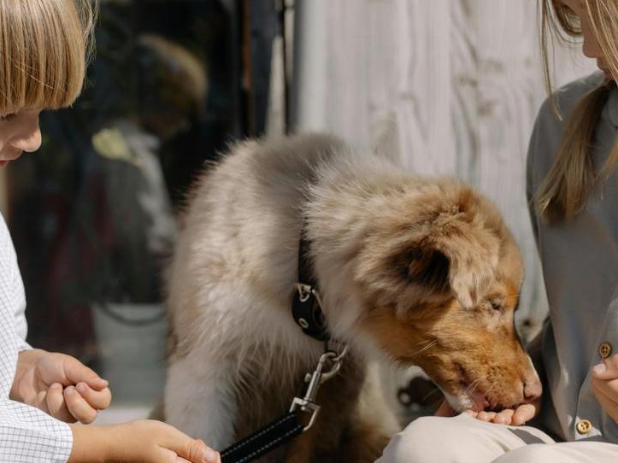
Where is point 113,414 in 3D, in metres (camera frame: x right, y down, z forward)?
(-0.83, 0.78, 4.07)

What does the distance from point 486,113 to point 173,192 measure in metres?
1.38

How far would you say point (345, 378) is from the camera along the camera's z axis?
3.18 meters

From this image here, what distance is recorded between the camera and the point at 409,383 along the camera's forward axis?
361cm

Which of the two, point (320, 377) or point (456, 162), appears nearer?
point (320, 377)

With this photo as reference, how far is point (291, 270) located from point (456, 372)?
58 cm

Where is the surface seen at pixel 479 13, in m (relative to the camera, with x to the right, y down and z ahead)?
(0.61, -0.78, 3.38)

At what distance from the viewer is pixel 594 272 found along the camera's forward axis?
2.40m

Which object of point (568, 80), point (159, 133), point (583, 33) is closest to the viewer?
point (583, 33)

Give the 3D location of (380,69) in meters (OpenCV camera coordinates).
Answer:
(0.26, -0.59, 3.44)

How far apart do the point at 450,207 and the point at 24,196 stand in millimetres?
2078

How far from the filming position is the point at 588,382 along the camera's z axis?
7.43 ft

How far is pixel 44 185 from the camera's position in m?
4.02

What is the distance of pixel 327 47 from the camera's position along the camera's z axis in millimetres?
3429

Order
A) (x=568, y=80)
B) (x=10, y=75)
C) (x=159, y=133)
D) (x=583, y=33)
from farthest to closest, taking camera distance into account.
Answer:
(x=159, y=133) → (x=568, y=80) → (x=583, y=33) → (x=10, y=75)

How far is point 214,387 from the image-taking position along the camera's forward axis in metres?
2.95

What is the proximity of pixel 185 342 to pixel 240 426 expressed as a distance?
0.40 meters

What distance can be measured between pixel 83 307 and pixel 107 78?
990mm

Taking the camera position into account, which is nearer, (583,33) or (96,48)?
(583,33)

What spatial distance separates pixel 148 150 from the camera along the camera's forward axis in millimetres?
3995

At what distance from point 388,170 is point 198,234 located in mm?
619

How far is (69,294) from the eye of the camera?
4.12 m

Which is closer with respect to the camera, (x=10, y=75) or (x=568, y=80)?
(x=10, y=75)
